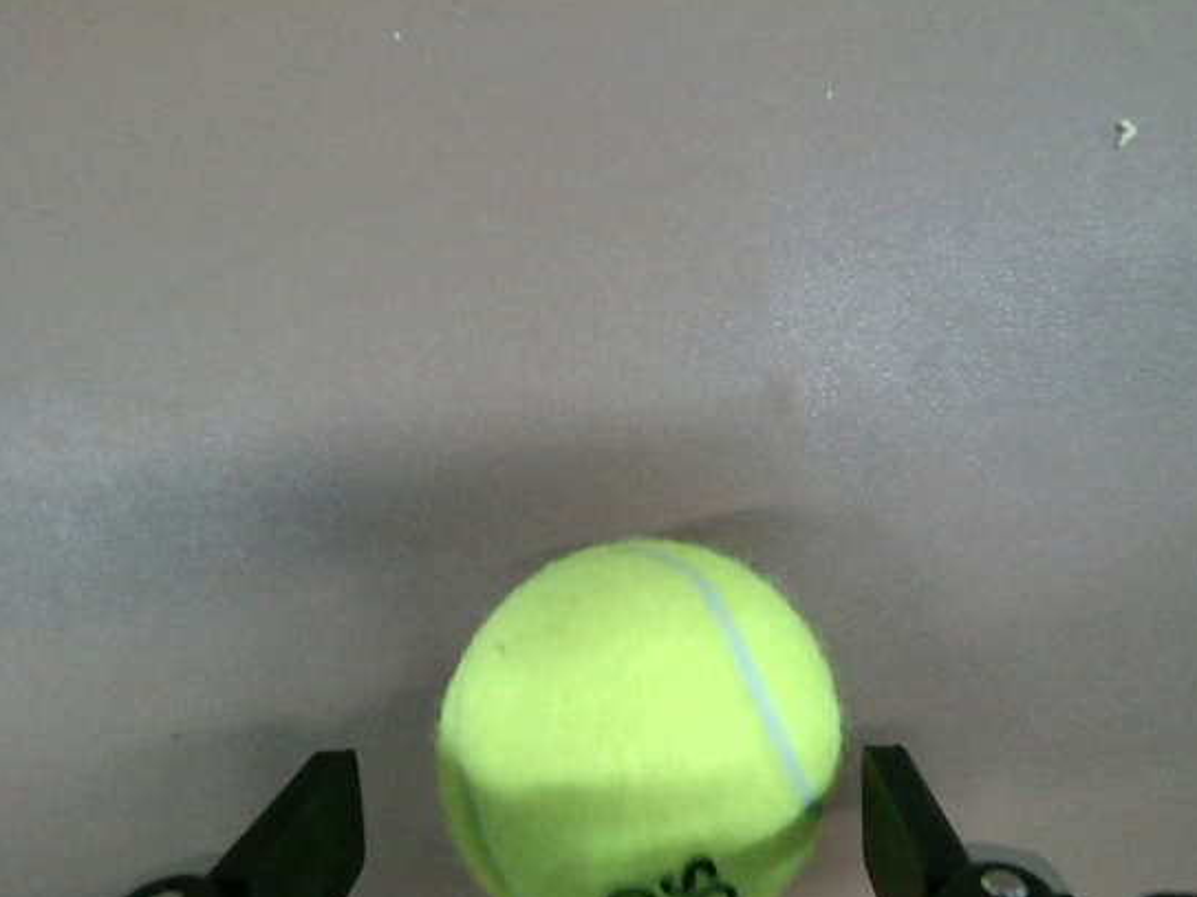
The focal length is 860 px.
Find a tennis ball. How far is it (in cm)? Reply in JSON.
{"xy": [642, 721], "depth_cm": 13.2}
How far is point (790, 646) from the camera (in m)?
0.14
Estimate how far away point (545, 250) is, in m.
0.18
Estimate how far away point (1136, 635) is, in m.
0.18
